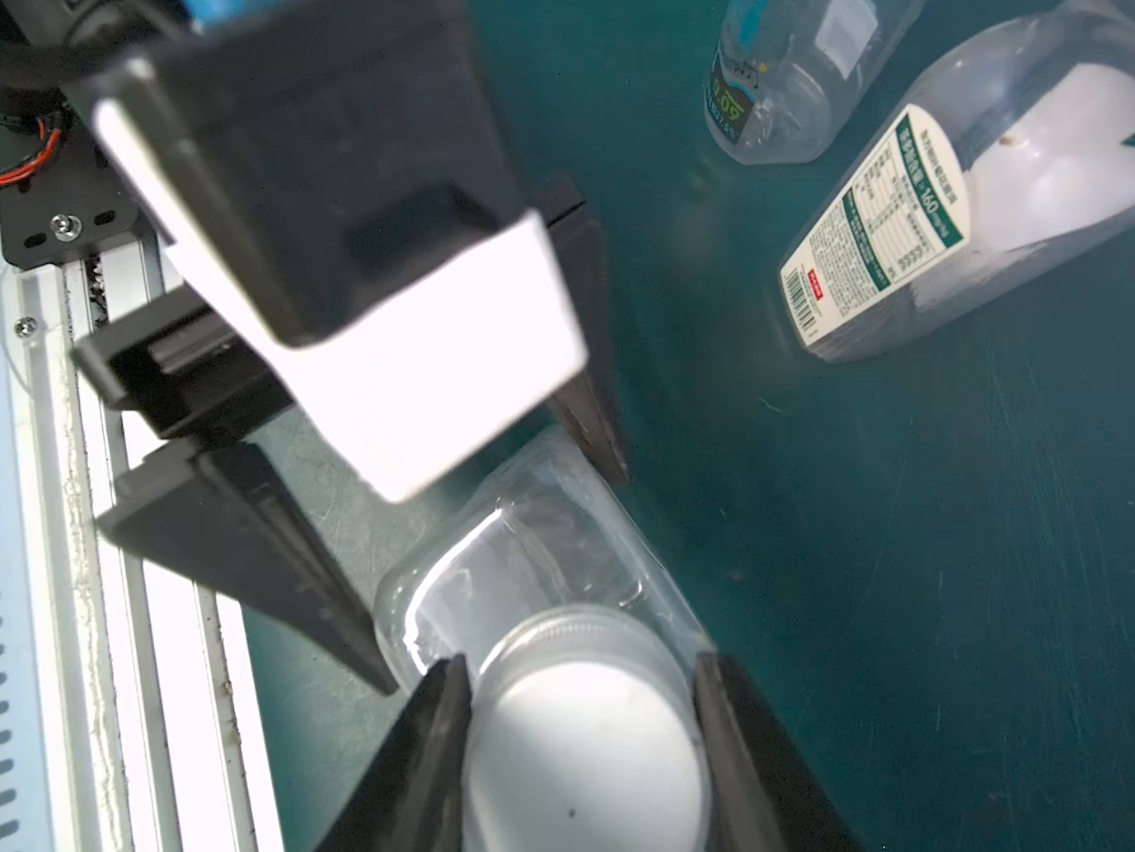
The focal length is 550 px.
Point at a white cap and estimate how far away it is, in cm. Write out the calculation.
Position in the image: (588, 788)
Edge pixels: (466, 754), (704, 754)
Apparent size = 704 - 466 = 238 px
Actual size ≈ 3.5 cm
Depth = focal length * actual size / apparent size = 550 * 3.5 / 238 = 8.1 cm
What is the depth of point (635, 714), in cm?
8.1
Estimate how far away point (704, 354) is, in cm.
27.3
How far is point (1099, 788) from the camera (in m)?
0.233
